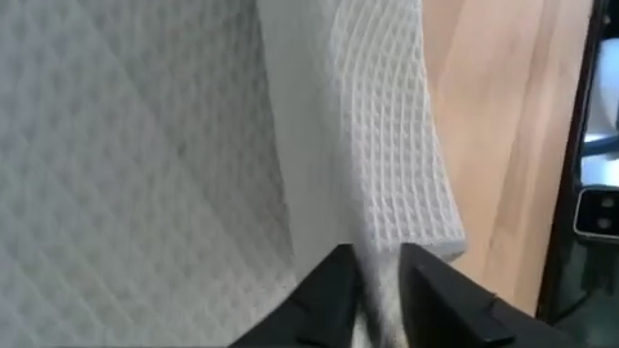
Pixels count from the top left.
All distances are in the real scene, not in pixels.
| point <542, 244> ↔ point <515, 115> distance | 11.1 centimeters |
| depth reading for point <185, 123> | 13.6 centimeters |
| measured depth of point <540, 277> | 32.4 centimeters |
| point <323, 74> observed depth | 15.5 centimeters |
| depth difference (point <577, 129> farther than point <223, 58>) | 23.2 centimeters |
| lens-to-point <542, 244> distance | 32.7 centimeters |
